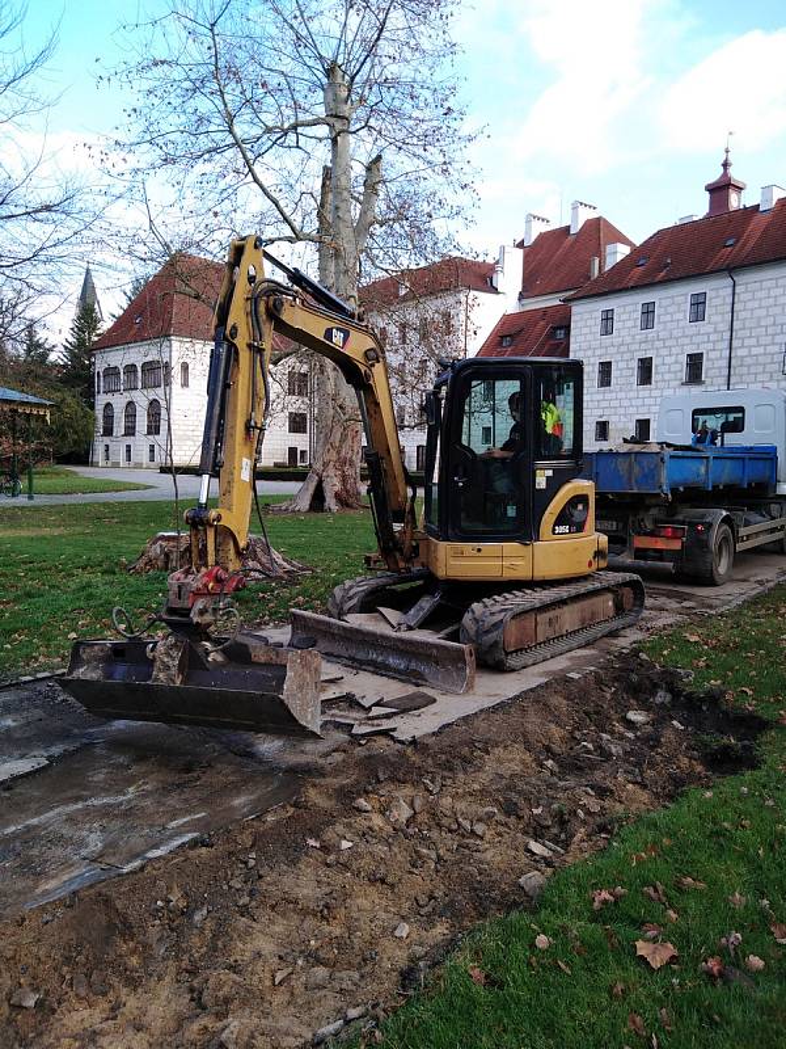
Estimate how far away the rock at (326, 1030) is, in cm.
286.4
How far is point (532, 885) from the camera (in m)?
3.820
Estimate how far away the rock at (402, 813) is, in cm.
448.8
